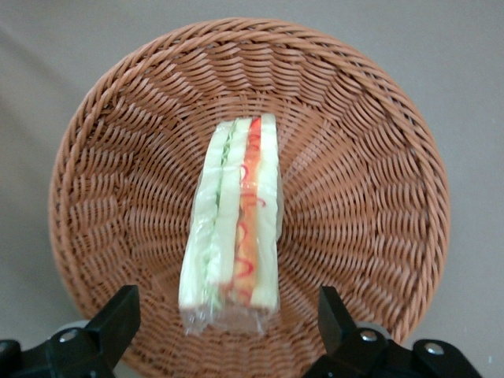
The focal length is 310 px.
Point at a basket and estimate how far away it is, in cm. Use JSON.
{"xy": [354, 157], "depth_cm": 24.9}
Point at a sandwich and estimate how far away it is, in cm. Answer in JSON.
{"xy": [236, 228], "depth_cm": 16.8}
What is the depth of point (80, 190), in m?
0.238
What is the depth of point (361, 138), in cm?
23.9
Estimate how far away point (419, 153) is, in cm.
20.3
